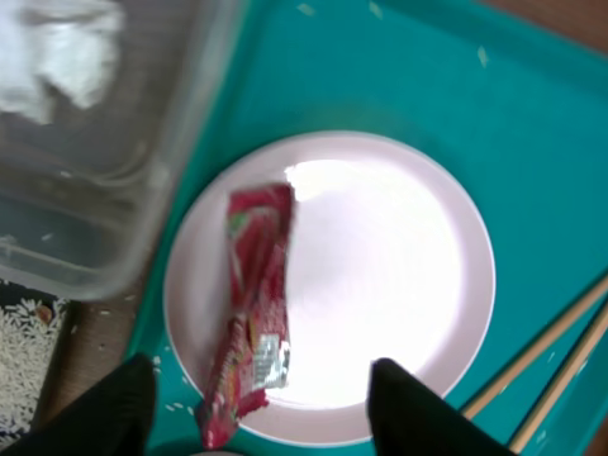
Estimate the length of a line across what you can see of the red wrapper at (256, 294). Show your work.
Actual size ~ 13.6 cm
Opposite edges: (238, 423), (272, 184)
Size in pixels = sqrt((272 - 238)**2 + (423 - 184)**2) = 241 px
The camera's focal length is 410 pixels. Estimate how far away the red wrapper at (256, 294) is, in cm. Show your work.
Distance from the camera = focal length * actual size / size in pixels = 410 * 13.6 / 241 = 23.1 cm
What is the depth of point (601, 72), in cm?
22.8
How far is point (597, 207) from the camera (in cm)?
25.3
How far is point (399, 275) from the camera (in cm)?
24.8
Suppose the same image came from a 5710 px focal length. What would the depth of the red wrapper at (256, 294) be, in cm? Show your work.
Distance from the camera = focal length * actual size / size in pixels = 5710 * 13.6 / 241 = 322.2 cm
